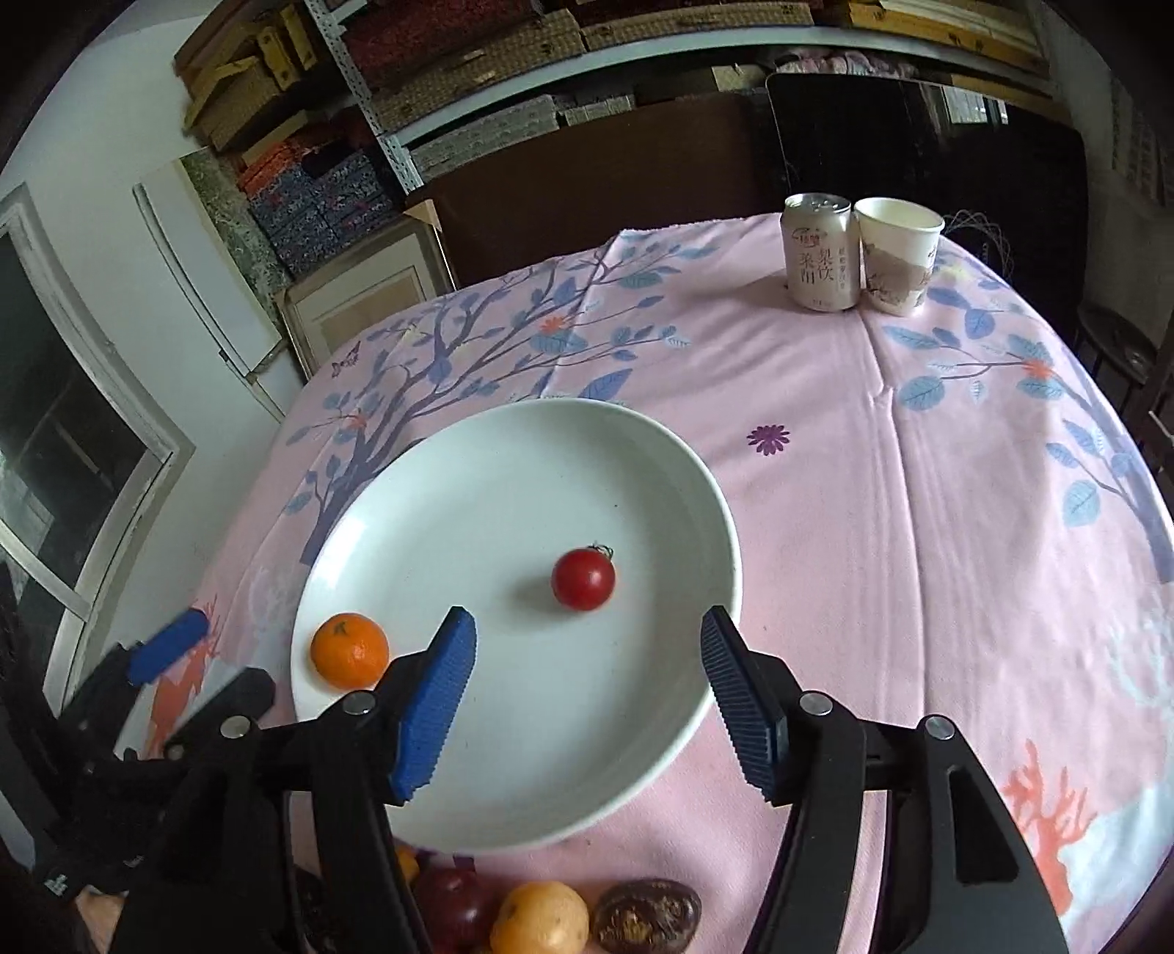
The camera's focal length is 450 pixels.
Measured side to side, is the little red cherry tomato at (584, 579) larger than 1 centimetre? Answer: yes
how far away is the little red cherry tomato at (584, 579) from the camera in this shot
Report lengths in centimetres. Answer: 20.3
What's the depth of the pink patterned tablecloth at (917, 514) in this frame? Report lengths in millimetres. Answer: 188
